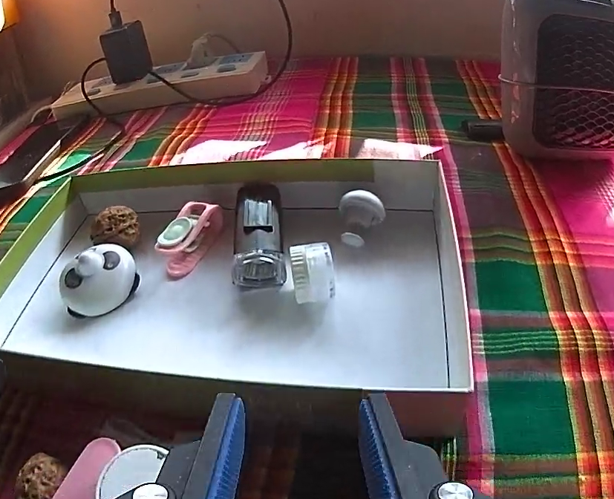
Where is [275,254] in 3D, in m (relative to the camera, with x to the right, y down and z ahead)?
(-0.015, 0.002, 0.221)

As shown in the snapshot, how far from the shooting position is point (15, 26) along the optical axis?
50.5 centimetres

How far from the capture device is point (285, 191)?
0.269m

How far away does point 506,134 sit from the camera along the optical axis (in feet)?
1.008

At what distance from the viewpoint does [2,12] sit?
17.66 inches

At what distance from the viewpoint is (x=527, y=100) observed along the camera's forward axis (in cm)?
27.2

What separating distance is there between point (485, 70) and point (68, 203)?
17.30 inches

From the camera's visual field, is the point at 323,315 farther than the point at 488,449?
Yes

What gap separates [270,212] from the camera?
241mm

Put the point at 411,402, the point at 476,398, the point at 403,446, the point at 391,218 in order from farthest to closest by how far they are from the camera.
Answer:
the point at 391,218
the point at 476,398
the point at 411,402
the point at 403,446

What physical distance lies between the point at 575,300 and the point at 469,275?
58 millimetres

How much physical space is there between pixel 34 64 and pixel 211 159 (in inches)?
18.12

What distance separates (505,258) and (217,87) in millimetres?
331

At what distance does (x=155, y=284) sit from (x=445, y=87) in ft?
1.110

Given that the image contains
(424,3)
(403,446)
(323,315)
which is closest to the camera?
(403,446)

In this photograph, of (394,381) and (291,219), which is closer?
(394,381)

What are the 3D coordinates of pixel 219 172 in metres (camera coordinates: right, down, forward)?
(-0.052, -0.046, 0.266)

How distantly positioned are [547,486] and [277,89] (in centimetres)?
41.5

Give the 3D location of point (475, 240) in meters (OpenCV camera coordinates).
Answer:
(0.095, -0.006, 0.245)

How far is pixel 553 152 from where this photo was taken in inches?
11.46

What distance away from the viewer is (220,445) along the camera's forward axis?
0.298 ft

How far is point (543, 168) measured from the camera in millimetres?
299
